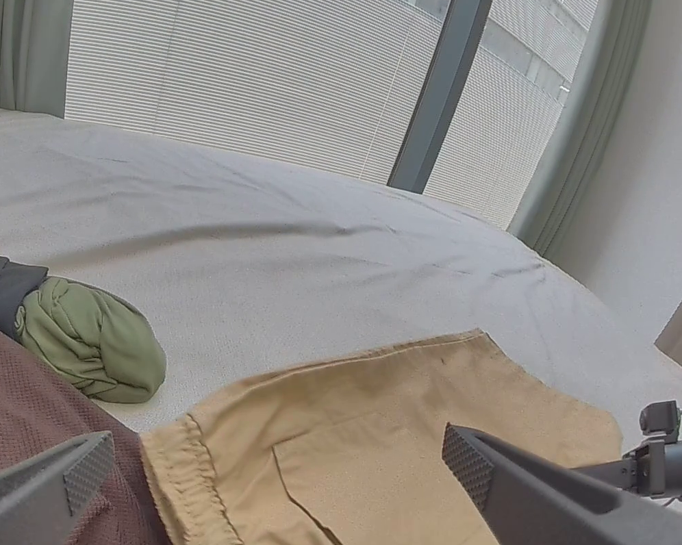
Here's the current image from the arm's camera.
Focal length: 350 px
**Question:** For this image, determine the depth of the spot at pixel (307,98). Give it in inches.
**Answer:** 47.9 in

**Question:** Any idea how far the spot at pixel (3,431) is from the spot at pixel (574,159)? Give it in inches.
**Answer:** 85.2 in

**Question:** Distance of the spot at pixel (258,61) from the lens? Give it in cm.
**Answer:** 106.6 cm

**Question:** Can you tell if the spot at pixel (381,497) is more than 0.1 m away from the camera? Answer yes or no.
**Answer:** yes

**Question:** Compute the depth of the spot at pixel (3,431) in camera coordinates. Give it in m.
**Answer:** 0.124 m

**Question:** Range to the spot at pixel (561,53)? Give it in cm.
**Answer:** 146.6 cm

